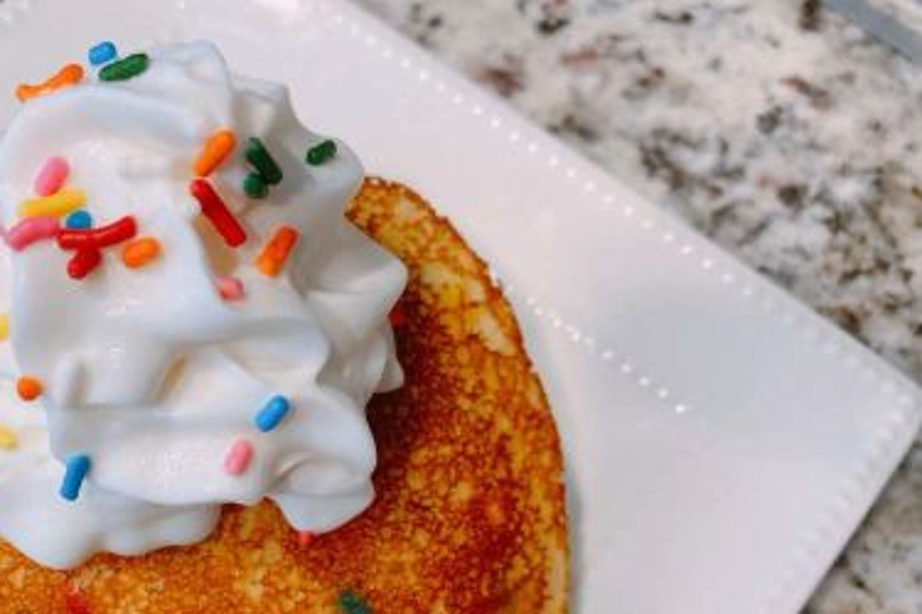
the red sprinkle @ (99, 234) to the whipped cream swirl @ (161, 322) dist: 1.2cm.
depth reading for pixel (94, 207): 22.9cm.
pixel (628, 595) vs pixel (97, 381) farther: Pixel (628, 595).
